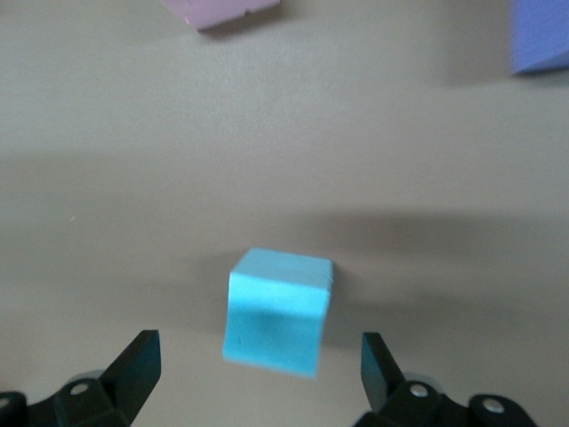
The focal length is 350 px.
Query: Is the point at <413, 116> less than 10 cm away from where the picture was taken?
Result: no
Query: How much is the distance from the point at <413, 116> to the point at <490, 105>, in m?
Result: 0.050
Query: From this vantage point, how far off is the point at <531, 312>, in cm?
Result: 24.8
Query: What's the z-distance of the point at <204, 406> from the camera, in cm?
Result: 30.3
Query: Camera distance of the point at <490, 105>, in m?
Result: 0.228
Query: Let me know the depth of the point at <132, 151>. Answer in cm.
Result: 27.2
